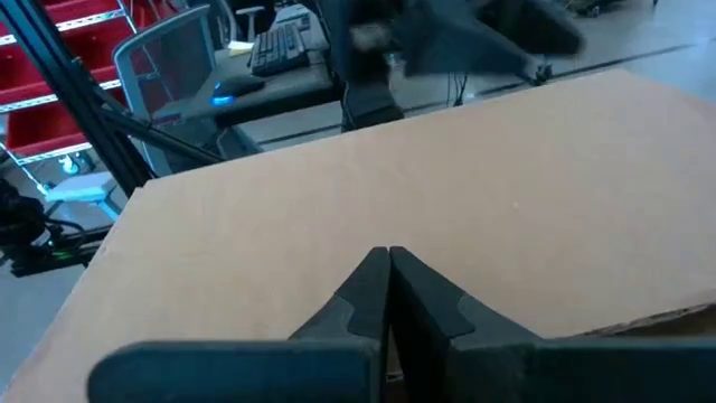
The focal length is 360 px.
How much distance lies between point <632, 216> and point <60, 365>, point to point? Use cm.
20.3 cm
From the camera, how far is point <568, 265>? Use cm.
11.6 cm
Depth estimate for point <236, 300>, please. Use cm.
12.8 cm
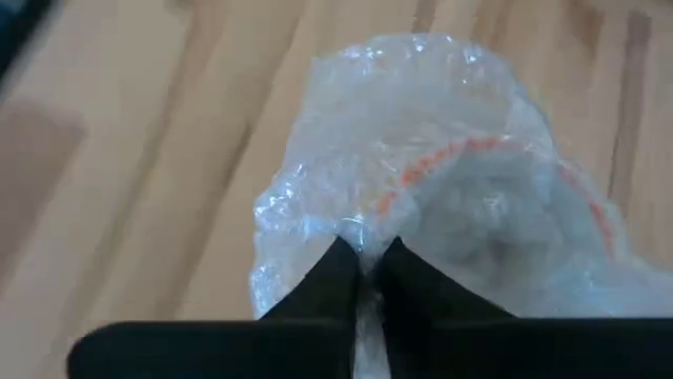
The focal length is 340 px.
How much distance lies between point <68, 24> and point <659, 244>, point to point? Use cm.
42.9 cm
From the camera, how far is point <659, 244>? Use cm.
24.8 cm
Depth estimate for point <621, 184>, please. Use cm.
25.4 cm
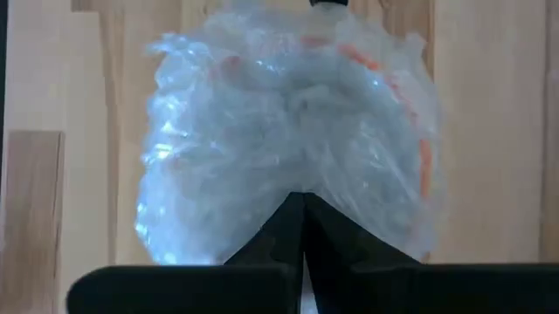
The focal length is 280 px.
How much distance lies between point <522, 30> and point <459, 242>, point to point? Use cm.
14.1 cm
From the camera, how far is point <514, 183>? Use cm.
17.8 cm
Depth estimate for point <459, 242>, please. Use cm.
18.0 cm
